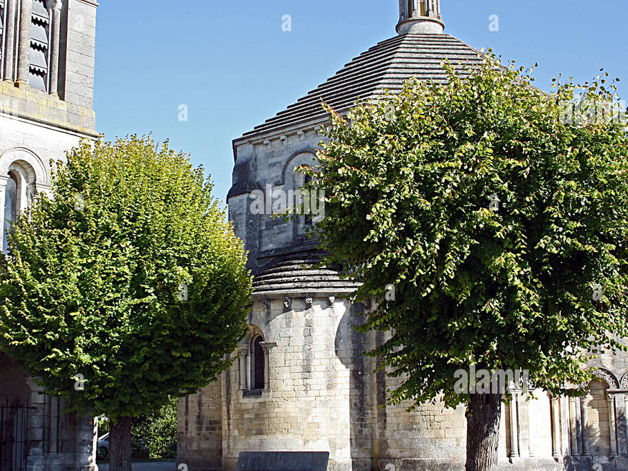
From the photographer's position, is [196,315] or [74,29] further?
[74,29]

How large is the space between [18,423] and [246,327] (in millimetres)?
9778

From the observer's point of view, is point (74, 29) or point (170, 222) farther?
point (74, 29)

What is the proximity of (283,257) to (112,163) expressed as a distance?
926 cm

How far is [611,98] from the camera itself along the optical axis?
774 inches

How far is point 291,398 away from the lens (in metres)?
27.9

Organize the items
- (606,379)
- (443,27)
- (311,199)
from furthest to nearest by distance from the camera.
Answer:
(443,27) > (606,379) > (311,199)

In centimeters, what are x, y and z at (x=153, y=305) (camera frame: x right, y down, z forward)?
(-419, 182, 2251)

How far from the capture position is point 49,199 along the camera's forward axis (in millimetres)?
25274

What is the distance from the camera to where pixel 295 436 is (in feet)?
90.6

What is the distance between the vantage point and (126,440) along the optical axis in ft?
77.0

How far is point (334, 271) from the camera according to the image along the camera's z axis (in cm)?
2943

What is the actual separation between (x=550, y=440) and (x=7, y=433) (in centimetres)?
1751

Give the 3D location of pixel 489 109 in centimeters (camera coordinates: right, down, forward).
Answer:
(384, -276, 1917)

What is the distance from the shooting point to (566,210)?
1855 cm

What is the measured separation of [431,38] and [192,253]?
17694 millimetres

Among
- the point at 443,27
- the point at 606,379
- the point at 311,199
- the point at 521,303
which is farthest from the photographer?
the point at 443,27

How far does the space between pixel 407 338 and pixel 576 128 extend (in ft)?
19.3

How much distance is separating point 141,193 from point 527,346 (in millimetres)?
11401

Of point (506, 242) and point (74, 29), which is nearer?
point (506, 242)

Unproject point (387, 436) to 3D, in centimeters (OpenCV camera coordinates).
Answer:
(234, 636, 2763)

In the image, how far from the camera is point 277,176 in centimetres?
3444

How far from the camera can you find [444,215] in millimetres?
18452
